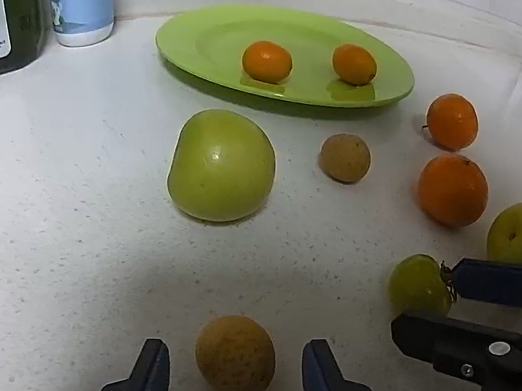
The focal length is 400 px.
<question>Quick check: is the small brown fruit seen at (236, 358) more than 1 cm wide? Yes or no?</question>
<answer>yes</answer>
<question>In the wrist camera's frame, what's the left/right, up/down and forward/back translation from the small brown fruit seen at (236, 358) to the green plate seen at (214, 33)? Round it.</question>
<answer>left: 2 cm, up: 23 cm, forward: 21 cm</answer>
